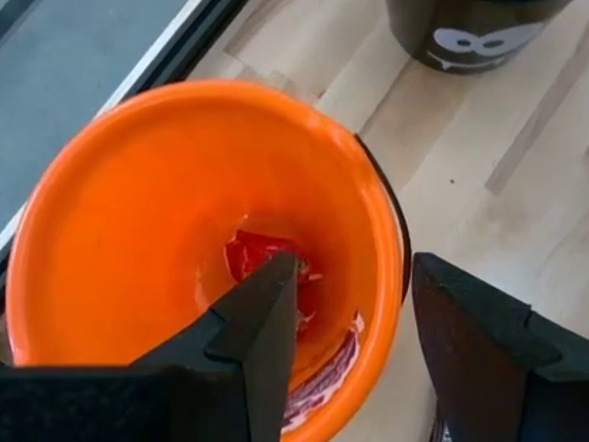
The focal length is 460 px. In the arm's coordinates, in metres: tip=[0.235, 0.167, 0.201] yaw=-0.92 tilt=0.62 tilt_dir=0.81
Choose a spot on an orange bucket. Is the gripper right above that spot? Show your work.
Orange bucket: pixel (214, 159)
Spot straight below the gripper: (362, 290)
Error right in the picture ≈ -0.080 m
Error up in the picture ≈ 0.073 m
Picture right, in the arm's axes = (cos(yaw), sin(yaw)) = (cos(-0.92), sin(-0.92)) = (0.606, -0.796)
Picture up, in the arm's axes = (-sin(yaw), cos(yaw)) = (0.796, 0.606)
Move = error right × picture right + error up × picture up = -0.080 × (0.606, -0.796) + 0.073 × (0.796, 0.606) = (0.010, 0.108) m
New position = tip + move = (0.235, 0.167) + (0.010, 0.108) = (0.245, 0.275) m
Length of the move = √(0.010² + 0.108²) = 0.108 m
Lined up (within 0.02 m)? 0.108 ≥ 0.02, so no
